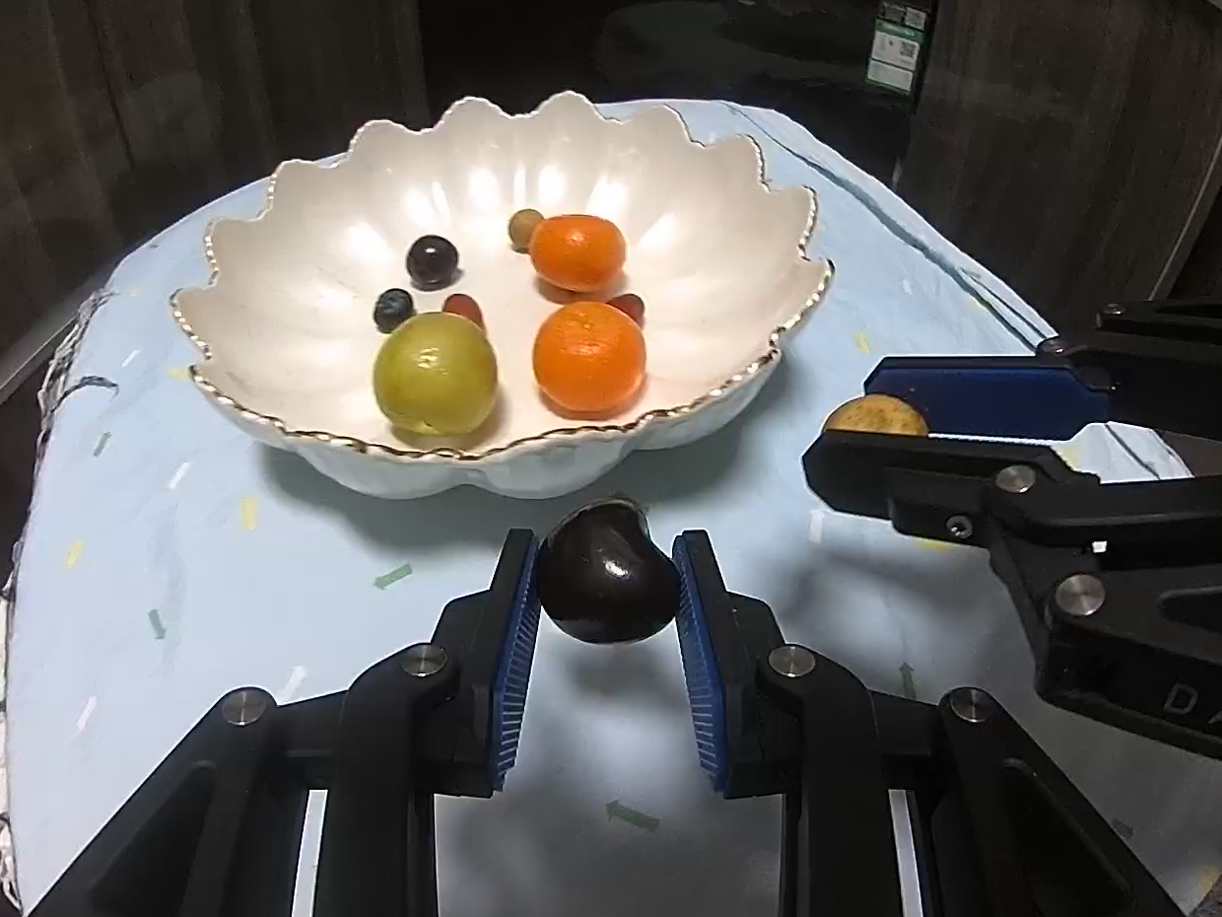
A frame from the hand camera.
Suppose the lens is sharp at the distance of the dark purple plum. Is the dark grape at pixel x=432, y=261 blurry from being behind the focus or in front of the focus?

Behind the focus

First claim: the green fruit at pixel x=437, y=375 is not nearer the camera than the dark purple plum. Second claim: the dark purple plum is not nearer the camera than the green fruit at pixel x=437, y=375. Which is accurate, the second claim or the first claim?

The first claim

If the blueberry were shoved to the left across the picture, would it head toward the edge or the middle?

The edge

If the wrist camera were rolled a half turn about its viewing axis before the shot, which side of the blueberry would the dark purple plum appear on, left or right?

Left

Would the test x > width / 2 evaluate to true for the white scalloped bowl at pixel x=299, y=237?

No

